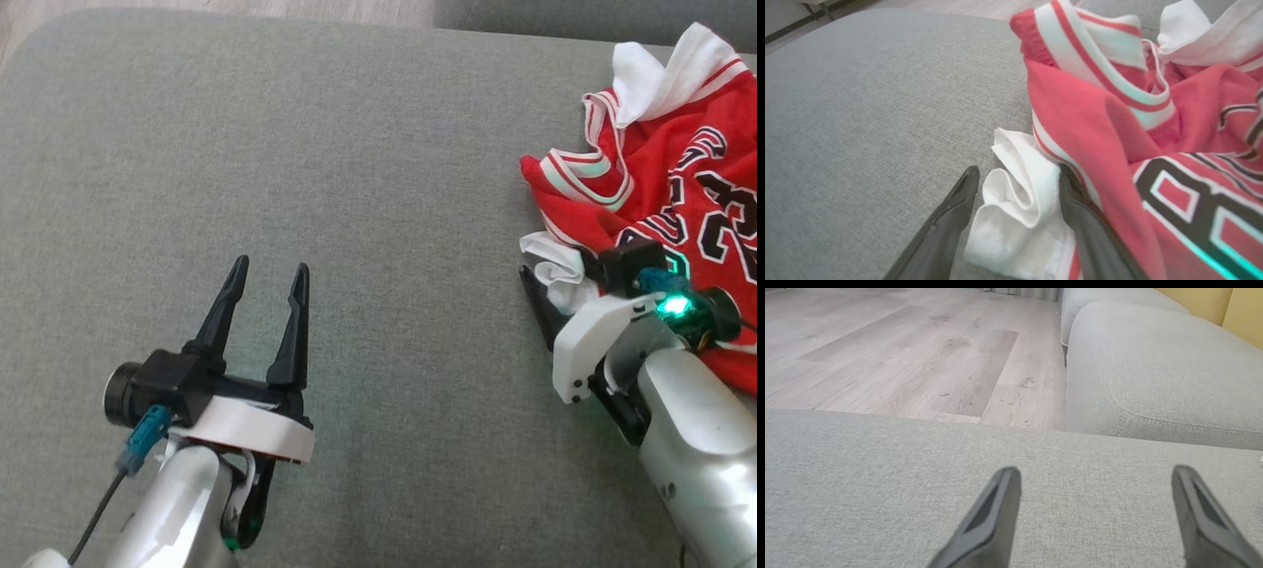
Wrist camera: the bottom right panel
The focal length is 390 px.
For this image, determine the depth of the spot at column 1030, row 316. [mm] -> Roughly 2748mm.
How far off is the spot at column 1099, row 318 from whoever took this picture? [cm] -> Maybe 116.5cm.
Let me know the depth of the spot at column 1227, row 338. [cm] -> Close to 106.7cm.
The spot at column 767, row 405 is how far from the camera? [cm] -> It's 123.5cm away.
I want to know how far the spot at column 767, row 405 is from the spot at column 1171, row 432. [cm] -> Just about 114.6cm.
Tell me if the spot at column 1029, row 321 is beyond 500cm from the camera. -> No.
